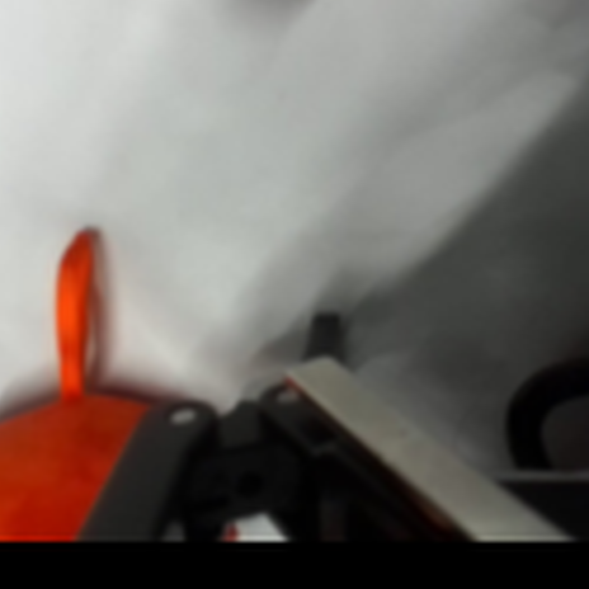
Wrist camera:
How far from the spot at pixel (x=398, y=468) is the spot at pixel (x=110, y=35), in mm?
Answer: approx 120 mm
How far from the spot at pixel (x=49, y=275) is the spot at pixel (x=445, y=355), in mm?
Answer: approx 110 mm
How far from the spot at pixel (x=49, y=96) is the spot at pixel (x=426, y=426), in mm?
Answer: approx 132 mm
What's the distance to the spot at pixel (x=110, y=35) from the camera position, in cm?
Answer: Depth: 14.1 cm.
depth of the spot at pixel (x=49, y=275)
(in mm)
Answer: That's 166 mm.
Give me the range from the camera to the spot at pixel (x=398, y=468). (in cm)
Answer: The spot at pixel (x=398, y=468) sits about 8.5 cm away.
